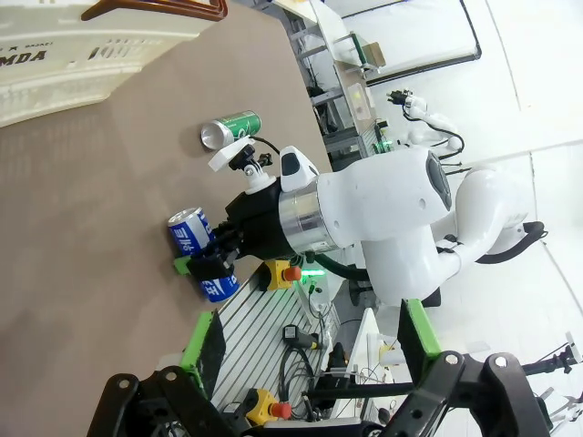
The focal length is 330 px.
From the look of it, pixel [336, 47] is 8 feet from the camera.
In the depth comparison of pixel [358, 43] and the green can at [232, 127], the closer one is the green can at [232, 127].
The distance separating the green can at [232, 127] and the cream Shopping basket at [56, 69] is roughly 1 foot.
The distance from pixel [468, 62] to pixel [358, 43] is 6 feet.
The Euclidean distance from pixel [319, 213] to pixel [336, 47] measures 8 feet.
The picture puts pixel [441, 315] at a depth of 11 feet.
